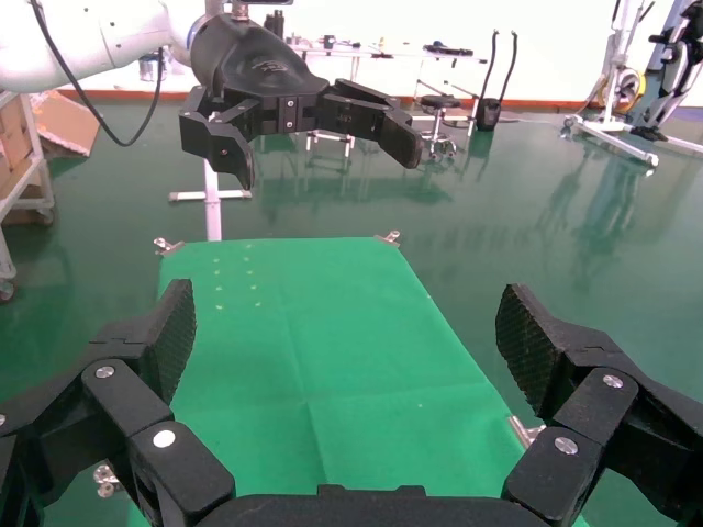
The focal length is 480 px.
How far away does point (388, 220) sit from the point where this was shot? It's roughly 2900 mm from the lens.
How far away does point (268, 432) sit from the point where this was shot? It's roughly 745 mm from the lens.
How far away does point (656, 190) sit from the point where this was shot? It's roughly 3486 mm from the lens.
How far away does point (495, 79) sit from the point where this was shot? It's roughly 4856 mm from the lens.
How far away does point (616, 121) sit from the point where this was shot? It's roughly 4675 mm from the lens.
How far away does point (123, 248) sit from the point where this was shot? It's roughly 2316 mm from the lens.
